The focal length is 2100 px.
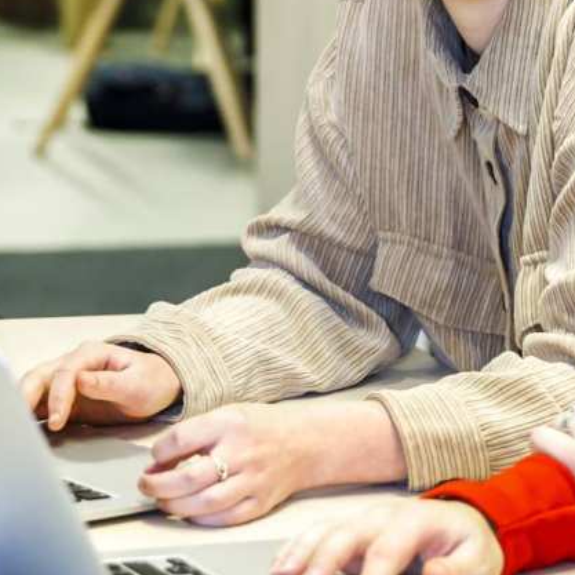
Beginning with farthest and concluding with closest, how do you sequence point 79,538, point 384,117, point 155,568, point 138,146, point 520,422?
1. point 138,146
2. point 384,117
3. point 520,422
4. point 155,568
5. point 79,538

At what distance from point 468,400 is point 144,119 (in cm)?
458

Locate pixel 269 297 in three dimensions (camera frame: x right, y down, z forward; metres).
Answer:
(-0.01, 0.01, 1.68)

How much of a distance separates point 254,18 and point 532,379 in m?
4.48

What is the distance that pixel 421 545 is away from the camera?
117 cm

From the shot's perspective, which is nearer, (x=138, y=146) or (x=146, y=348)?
(x=146, y=348)

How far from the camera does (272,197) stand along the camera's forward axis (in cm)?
435

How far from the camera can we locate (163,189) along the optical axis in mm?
5208

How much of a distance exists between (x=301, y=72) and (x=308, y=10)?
0.50 ft

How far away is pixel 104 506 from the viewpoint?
4.31 feet

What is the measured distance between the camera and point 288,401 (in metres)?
1.58

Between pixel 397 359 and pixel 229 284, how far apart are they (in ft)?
0.49

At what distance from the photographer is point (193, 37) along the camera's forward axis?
7.49 metres

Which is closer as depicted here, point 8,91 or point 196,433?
point 196,433

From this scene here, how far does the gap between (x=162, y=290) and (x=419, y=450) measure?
2610mm

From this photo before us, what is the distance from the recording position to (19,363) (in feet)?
5.42

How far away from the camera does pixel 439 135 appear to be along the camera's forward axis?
1.68m

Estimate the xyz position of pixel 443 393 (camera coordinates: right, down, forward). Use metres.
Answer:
(0.10, 0.07, 1.40)

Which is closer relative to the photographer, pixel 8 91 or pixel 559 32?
pixel 559 32

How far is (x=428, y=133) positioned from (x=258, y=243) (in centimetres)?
17

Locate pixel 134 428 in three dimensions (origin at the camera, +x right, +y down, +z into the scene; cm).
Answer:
(-11, 10, 151)

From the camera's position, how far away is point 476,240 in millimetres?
1694

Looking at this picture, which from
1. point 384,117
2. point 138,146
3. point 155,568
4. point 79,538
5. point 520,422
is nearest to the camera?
point 79,538
